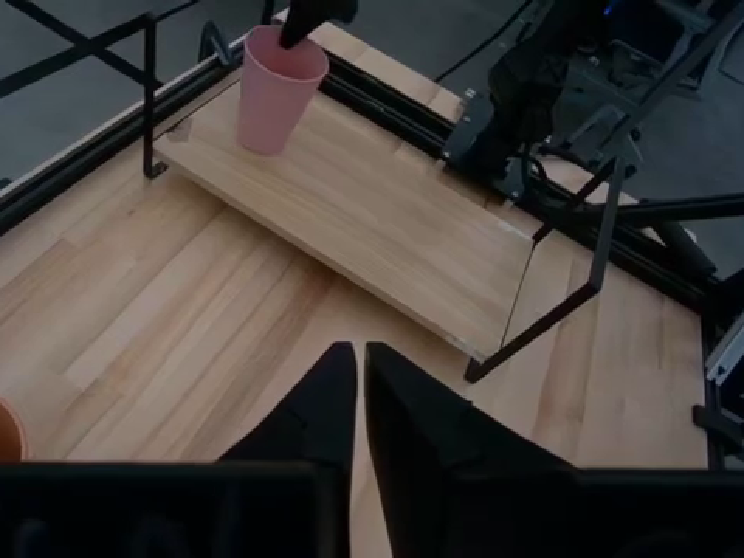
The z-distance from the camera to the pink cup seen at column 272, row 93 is 0.470 m.
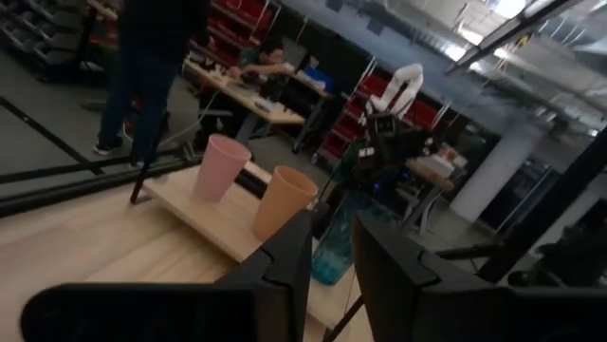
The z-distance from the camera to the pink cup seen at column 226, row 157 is 0.534 m.
